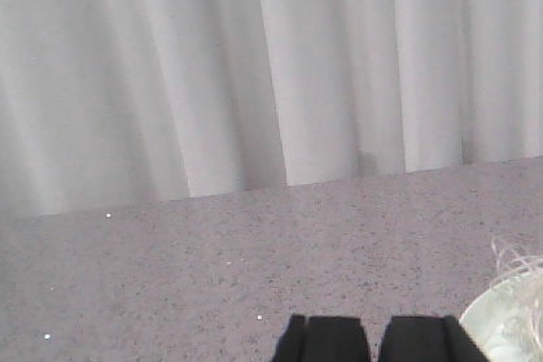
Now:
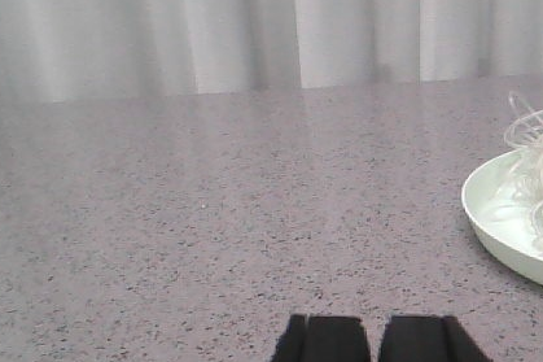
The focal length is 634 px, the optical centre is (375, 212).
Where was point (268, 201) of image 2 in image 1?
[268, 344]
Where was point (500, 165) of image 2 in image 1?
[489, 300]
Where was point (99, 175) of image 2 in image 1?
[101, 315]
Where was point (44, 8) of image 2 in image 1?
[36, 125]
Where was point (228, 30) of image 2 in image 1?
[217, 134]
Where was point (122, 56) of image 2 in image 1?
[114, 163]
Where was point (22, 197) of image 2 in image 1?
[28, 348]
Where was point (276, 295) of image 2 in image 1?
out of view
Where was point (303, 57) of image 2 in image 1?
[292, 156]
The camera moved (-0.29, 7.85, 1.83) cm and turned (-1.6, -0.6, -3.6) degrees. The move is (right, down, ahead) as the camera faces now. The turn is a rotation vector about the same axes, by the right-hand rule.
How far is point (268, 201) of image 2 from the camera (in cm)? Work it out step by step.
In image 1: (268, 344)
Lens distortion: small
With the camera's turn undone = (268, 344) rotated by (1.6, 0.6, 3.6) degrees = (268, 319)
Parallax in y = 319 − 201 = 118 px
Pixels from centre = 319 − 212 = 107 px
Depth = (focal length × move down − pixels from centre × move ahead) ÷ parallax = (634 × 7.85 − 107 × 1.83) ÷ 118 = (4976.9 − 195.81) ÷ 118 = 4781.09 ÷ 118 = 40.5 cm
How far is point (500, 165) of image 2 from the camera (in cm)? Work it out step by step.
In image 1: (489, 300)
Lens distortion: small
With the camera's turn undone = (489, 300) rotated by (1.6, 0.6, 3.6) degrees = (490, 289)
Parallax in y = 289 − 165 = 124 px
Pixels from centre = 289 − 212 = 77 px
Depth = (focal length × move down − pixels from centre × move ahead) ÷ parallax = (634 × 7.85 − 77 × 1.83) ÷ 124 = (4976.9 − 140.91) ÷ 124 = 4835.99 ÷ 124 = 39.0 cm
